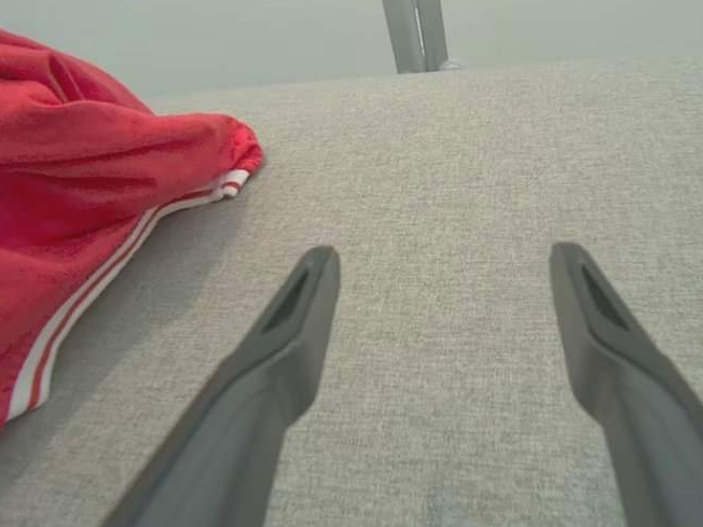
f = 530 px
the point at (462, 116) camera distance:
297 mm.
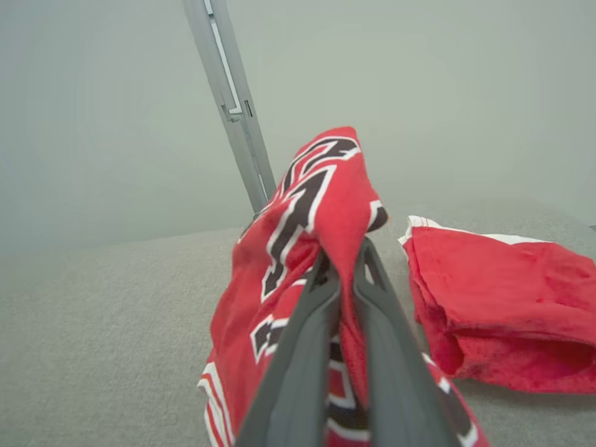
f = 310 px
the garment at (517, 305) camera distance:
185 mm.
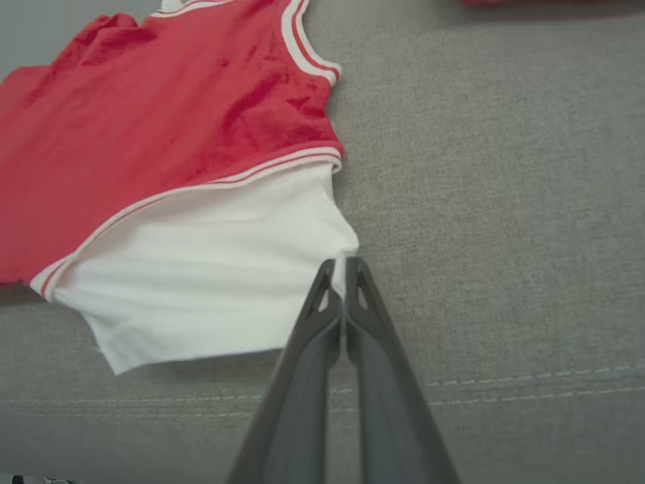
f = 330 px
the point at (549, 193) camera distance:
135 mm.
